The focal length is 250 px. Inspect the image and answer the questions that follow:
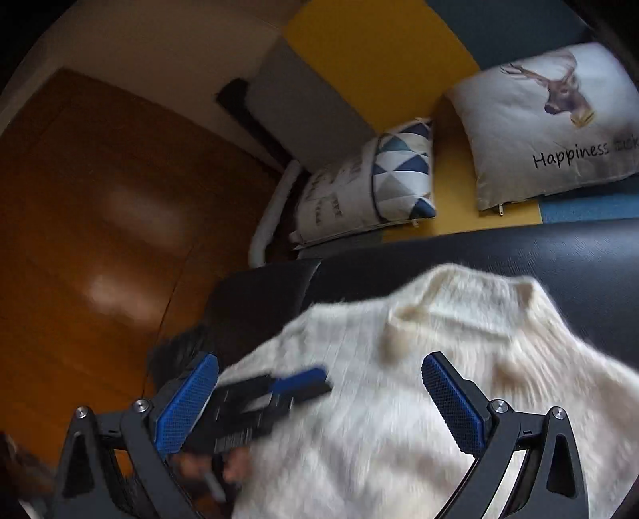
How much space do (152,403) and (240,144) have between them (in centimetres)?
151.9

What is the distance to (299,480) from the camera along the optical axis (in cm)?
20.4

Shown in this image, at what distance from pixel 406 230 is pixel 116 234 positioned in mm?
1303

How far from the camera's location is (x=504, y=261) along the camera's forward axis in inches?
6.48

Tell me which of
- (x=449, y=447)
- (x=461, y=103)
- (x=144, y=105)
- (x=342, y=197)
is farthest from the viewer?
(x=144, y=105)

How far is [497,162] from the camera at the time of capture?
315mm

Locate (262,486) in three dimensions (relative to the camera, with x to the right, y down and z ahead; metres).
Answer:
(-0.075, 0.273, 0.234)

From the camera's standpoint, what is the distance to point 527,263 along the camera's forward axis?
14.6 cm

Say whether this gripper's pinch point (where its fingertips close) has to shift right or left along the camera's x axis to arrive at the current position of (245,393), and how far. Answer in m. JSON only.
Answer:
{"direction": "left", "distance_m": 0.078}

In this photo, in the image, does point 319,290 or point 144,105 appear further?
point 144,105

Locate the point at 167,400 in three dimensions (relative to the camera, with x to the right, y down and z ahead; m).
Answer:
(-0.054, 0.043, 0.069)

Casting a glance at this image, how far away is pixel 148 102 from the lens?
0.944m

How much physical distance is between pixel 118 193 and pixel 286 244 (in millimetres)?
1003

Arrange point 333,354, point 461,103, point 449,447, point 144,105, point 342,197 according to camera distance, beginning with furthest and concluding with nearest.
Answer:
point 144,105
point 342,197
point 461,103
point 333,354
point 449,447

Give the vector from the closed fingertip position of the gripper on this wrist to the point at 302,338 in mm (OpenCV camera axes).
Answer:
(-21, 36, 170)

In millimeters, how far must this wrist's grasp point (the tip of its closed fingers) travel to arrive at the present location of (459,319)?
114

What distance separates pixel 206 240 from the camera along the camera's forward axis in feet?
3.981

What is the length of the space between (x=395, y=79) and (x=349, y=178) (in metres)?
0.314

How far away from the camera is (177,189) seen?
1.120 meters

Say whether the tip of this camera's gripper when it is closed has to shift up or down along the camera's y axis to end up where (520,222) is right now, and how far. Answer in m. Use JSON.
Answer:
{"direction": "up", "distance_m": 0.133}

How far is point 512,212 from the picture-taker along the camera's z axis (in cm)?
32.7

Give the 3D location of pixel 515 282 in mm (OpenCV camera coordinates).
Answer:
(143, 3, 138)

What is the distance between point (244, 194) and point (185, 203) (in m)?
0.354

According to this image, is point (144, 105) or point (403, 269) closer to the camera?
point (403, 269)

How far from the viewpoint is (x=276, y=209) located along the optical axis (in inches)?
34.28

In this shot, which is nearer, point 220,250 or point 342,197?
point 342,197

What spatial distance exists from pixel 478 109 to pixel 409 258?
37.9cm
